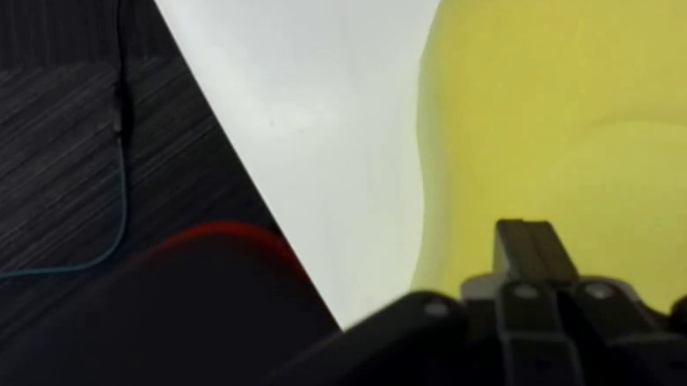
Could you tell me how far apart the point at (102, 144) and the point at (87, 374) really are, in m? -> approx. 0.547 m
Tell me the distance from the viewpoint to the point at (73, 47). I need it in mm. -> approx. 1063 mm
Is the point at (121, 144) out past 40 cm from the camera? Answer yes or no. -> yes
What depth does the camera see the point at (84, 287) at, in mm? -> approx. 1039 mm
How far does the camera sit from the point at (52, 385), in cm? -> approx. 58.1 cm
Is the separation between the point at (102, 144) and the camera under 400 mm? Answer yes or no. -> no
